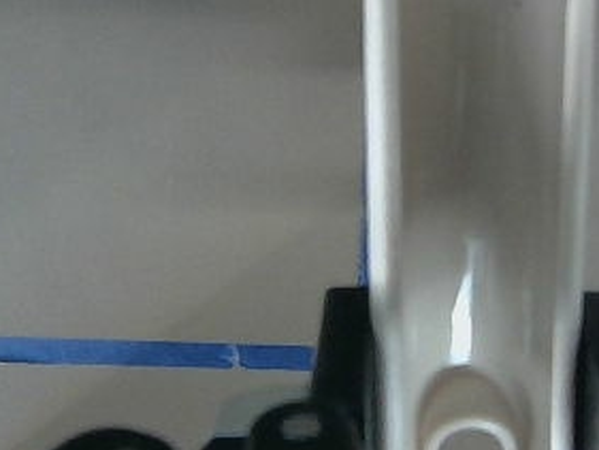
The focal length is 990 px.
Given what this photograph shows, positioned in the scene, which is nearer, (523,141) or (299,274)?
(523,141)

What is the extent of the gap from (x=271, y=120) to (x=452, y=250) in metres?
0.081

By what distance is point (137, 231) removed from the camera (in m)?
0.242

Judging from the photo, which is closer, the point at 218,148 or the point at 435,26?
the point at 435,26

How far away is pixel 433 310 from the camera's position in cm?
15.3

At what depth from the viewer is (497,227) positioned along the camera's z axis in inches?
5.89

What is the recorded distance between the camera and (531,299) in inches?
5.81

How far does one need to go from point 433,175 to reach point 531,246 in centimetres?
1.8

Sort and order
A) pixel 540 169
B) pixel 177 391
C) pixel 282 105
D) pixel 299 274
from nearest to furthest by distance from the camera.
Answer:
pixel 540 169 < pixel 282 105 < pixel 299 274 < pixel 177 391

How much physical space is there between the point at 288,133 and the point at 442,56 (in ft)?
0.264

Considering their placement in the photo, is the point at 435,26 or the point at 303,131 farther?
the point at 303,131

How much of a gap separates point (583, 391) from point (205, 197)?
0.382 feet

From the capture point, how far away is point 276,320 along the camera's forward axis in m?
0.254

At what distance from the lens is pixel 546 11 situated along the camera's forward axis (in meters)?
0.139

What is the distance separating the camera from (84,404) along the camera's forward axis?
0.275 m

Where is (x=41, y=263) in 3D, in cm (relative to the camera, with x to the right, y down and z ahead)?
(-6.2, 0.9, 24.8)

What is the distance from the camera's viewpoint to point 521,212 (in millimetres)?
147

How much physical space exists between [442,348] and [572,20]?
0.054 m

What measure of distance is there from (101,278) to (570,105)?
14.3 cm

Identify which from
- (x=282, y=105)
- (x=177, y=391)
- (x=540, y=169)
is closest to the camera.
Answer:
(x=540, y=169)

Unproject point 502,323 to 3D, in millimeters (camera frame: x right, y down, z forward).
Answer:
(31, 15, 151)

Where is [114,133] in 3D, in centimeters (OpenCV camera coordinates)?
(-4.2, -2.1, 22.7)

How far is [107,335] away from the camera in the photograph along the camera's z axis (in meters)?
0.261
